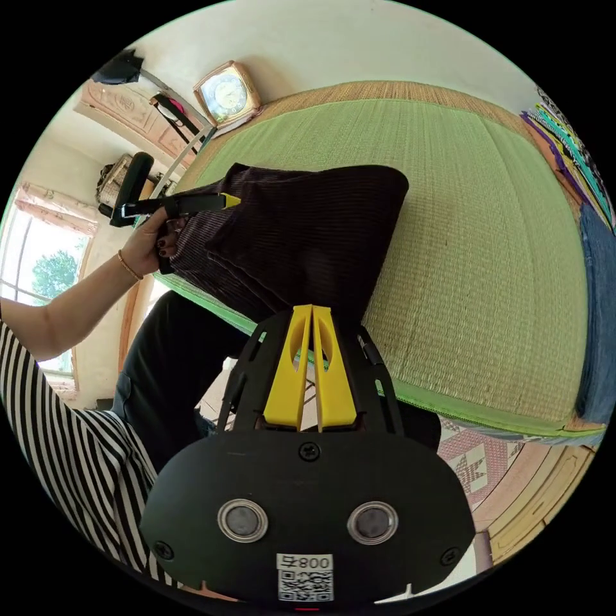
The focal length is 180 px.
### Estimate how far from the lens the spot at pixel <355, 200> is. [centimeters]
I'd estimate 19.3 centimeters.

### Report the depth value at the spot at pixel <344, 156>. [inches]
10.7 inches.

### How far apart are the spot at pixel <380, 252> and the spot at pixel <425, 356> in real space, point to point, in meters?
Looks like 0.133 meters.

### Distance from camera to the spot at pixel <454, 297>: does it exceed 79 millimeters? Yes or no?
yes

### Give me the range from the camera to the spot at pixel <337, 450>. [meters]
Its depth is about 0.045 meters.

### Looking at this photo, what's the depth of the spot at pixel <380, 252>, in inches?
I'd say 7.7 inches.

